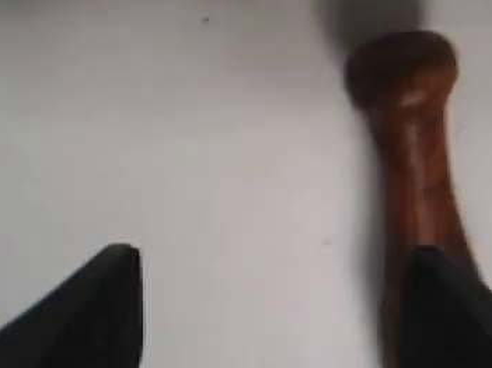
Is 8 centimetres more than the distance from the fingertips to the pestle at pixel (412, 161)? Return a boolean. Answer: true
